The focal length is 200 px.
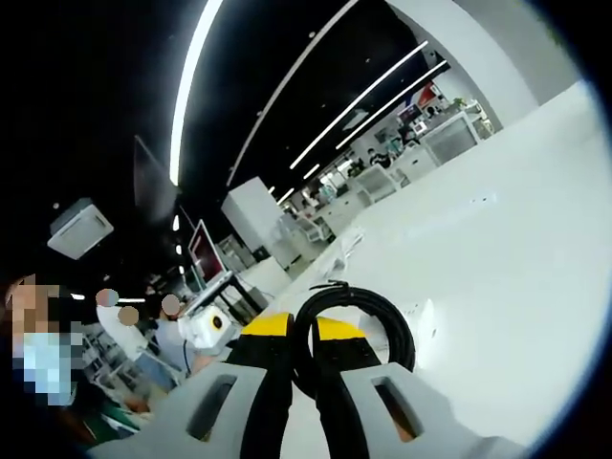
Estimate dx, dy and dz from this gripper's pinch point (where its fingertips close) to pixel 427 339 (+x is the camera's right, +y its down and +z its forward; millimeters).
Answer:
(133, 74, 51)

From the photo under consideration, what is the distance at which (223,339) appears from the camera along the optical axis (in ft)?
0.919

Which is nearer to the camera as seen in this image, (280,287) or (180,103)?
(180,103)

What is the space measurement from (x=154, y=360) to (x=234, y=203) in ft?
13.513

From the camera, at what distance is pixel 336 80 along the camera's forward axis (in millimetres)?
3020

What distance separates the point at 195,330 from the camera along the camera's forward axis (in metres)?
0.263

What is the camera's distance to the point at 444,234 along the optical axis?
337mm

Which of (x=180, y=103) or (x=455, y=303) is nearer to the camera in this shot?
(x=455, y=303)

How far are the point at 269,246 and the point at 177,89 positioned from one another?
3751 millimetres

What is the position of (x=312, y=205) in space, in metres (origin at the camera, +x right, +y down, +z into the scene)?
(0.193, -0.595, 5.026)

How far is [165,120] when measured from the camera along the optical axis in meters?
1.694

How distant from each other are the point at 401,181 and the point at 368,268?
6.901 ft

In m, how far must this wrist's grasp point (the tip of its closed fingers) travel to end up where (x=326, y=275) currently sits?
0.485

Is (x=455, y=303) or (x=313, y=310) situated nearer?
(x=313, y=310)

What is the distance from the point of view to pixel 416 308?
20.1cm

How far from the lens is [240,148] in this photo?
359.7 cm

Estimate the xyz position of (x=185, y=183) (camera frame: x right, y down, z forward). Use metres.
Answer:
(-2.349, -0.903, 3.426)

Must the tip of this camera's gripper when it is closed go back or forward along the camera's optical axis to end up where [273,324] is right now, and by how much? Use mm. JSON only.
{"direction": "back", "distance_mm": 32}

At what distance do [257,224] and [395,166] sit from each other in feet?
11.190

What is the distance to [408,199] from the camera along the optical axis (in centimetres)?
72.6

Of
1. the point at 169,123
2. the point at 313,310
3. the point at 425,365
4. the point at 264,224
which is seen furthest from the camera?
the point at 264,224

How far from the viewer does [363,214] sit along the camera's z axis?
1.082 m

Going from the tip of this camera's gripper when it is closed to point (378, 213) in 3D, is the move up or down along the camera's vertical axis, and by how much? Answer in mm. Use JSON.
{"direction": "up", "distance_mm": 124}

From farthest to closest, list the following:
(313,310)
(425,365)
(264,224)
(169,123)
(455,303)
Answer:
(264,224), (169,123), (455,303), (425,365), (313,310)

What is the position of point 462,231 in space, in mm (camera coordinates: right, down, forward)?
(294, 5, 294)

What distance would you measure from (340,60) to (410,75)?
2464 millimetres

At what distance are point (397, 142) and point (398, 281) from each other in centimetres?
495.6
